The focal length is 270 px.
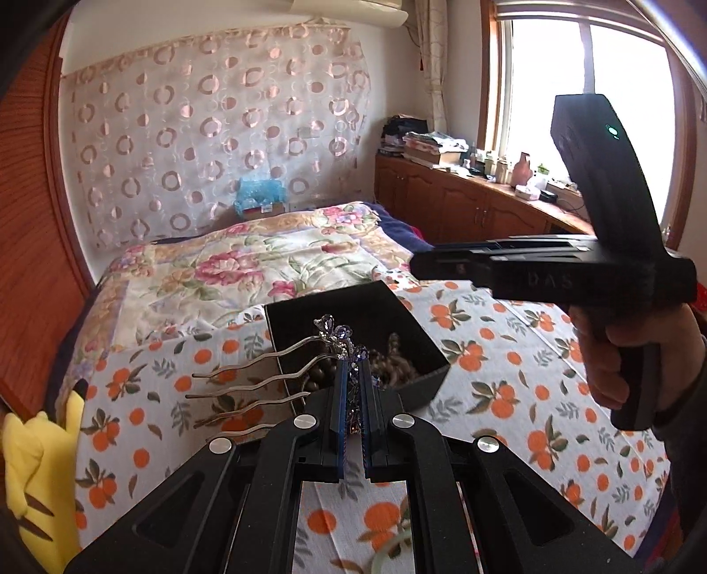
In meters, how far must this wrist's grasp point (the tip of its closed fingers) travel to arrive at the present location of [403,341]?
0.14

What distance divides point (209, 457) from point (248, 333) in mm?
253

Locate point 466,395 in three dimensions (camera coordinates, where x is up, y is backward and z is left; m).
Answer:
(-0.095, -0.244, -0.113)

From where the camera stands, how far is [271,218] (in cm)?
130.1

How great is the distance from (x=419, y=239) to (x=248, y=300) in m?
0.83

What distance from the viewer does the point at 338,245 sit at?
1126 millimetres

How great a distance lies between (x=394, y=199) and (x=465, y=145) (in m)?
0.72

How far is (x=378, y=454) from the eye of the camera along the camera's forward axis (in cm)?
6.9

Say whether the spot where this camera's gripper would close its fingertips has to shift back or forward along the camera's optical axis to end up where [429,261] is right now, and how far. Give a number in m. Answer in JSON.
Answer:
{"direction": "forward", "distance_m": 0.031}

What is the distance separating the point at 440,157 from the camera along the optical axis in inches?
59.69

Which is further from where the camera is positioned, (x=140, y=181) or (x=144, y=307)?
(x=140, y=181)

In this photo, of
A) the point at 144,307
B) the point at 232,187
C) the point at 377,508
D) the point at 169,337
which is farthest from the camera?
the point at 232,187

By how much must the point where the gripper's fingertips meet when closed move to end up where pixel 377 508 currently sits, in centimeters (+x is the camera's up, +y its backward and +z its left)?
(-12.3, -3.1, -1.9)

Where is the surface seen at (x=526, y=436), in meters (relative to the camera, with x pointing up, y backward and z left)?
(-0.133, -0.201, -0.168)

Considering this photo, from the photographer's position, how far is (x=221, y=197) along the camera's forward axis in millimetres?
1719

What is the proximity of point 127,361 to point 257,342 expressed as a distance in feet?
0.59

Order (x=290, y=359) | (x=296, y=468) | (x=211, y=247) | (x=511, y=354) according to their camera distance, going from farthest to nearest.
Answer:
1. (x=211, y=247)
2. (x=511, y=354)
3. (x=290, y=359)
4. (x=296, y=468)

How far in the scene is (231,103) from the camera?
1347 mm

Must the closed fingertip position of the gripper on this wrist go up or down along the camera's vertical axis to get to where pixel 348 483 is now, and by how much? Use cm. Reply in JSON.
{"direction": "down", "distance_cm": 10.8}

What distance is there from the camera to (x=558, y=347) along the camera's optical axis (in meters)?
0.29

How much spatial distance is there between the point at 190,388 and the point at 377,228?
1157 millimetres

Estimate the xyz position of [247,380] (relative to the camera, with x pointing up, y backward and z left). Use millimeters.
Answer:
(-80, -250, 106)

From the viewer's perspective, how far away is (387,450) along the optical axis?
70 millimetres

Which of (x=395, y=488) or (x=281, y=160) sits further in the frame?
(x=281, y=160)

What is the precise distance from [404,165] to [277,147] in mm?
951

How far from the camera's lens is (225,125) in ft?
4.68

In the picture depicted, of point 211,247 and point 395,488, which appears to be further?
point 211,247
